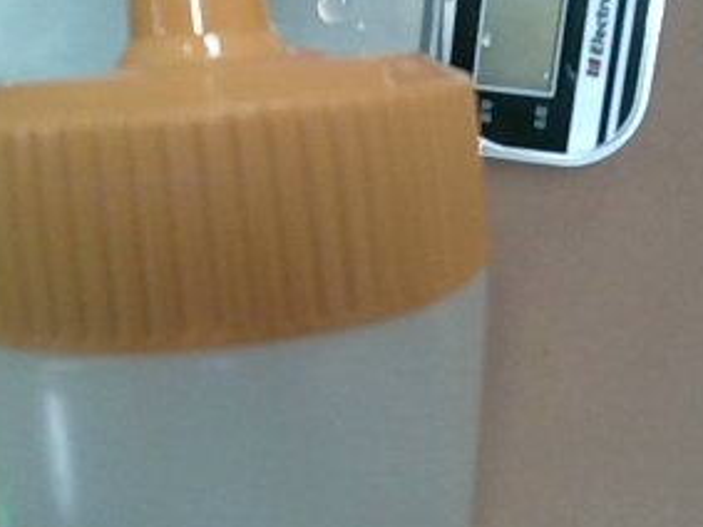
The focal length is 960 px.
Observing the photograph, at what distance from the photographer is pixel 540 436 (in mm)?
297

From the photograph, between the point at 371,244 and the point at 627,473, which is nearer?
the point at 371,244

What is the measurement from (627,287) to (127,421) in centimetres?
22.4

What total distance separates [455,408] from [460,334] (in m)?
0.04

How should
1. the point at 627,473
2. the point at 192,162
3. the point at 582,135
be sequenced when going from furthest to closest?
1. the point at 627,473
2. the point at 582,135
3. the point at 192,162

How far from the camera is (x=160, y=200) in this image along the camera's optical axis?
0.07 meters

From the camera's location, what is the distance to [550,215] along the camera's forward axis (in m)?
0.28

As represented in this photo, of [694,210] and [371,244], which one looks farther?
[694,210]

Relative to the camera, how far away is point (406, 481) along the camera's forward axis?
0.409ft

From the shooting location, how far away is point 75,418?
7.8 centimetres

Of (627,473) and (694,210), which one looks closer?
(694,210)

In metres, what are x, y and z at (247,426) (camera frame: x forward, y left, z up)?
(0.078, 0.008, -0.013)

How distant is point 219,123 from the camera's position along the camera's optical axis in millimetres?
70

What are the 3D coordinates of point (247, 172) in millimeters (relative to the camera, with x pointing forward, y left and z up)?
(71, 8, 7)

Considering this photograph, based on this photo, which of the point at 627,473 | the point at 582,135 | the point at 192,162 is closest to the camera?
the point at 192,162

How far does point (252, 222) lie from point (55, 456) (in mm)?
27

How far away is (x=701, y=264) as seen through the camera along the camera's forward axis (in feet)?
0.89

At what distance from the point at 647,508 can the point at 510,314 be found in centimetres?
7.5

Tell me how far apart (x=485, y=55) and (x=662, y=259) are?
0.08 meters

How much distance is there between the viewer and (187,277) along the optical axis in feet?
0.24

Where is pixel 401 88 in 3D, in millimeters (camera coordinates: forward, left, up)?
(79, -4, 15)

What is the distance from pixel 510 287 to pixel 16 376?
22.0cm

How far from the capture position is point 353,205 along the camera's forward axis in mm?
76
